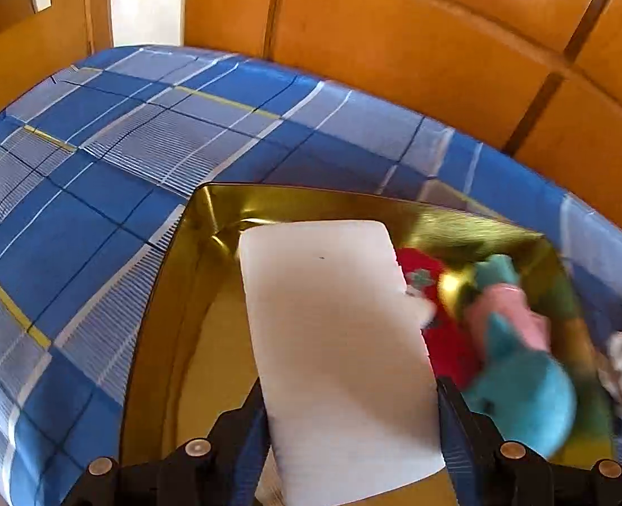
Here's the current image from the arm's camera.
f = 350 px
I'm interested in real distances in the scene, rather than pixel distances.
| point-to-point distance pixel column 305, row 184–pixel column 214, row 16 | 41.9 cm |
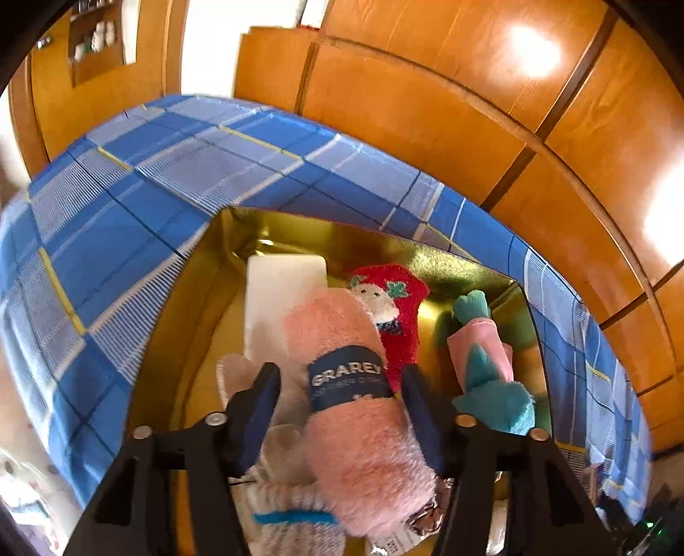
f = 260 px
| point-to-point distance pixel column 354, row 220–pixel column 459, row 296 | 12.8 cm |
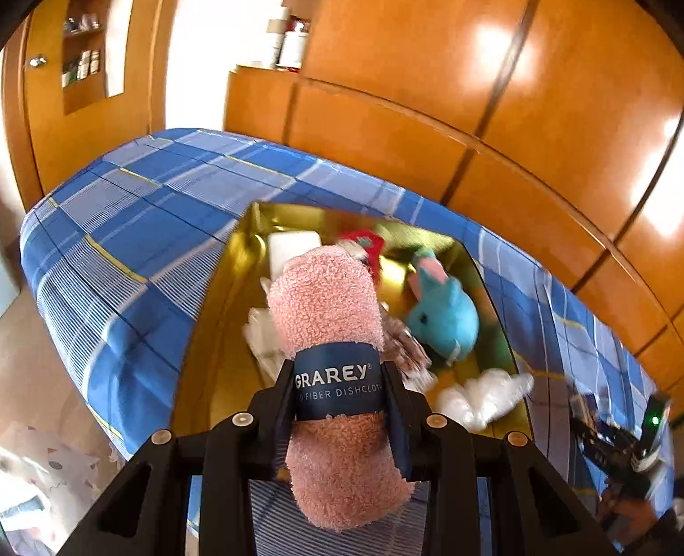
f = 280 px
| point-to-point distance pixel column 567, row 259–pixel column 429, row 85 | 44.7 cm |
